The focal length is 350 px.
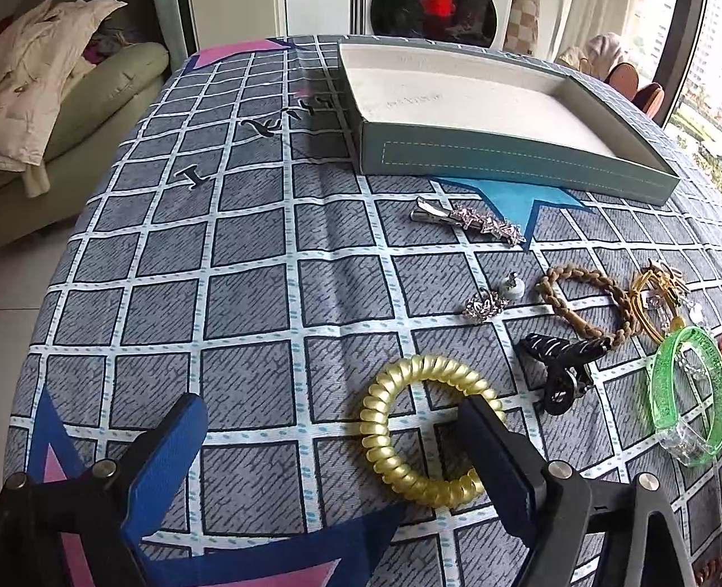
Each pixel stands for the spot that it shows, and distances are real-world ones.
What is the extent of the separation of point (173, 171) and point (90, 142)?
80.2 centimetres

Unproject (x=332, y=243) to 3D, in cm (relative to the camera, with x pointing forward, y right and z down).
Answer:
(15.6, -1.3, -2.3)

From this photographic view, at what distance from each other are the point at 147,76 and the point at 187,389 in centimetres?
99.5

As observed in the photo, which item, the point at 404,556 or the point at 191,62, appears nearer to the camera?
the point at 404,556

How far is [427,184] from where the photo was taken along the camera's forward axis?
19.7 centimetres

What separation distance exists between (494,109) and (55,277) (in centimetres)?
36.5

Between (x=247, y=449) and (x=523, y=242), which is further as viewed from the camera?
(x=523, y=242)

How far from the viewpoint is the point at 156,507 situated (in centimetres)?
6.3

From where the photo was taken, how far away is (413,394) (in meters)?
0.12

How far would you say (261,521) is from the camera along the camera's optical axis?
8.5 cm

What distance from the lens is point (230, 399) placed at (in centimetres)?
10.8

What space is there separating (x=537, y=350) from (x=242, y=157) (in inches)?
7.46

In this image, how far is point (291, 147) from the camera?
20.3cm

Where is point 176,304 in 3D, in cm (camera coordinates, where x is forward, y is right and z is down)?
(12.7, -7.4, 0.4)

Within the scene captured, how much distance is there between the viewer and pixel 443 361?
120mm

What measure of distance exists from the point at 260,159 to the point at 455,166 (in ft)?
0.38

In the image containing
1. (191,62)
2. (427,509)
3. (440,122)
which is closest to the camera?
(427,509)

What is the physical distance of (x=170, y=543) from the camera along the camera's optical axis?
74 millimetres

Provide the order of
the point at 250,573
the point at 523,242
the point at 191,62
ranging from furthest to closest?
the point at 191,62 → the point at 523,242 → the point at 250,573

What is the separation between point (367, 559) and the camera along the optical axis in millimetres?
83

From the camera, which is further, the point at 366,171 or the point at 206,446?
the point at 366,171

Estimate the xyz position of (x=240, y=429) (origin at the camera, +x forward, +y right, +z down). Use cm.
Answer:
(10.2, -3.9, 4.4)

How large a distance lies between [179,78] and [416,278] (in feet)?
1.10
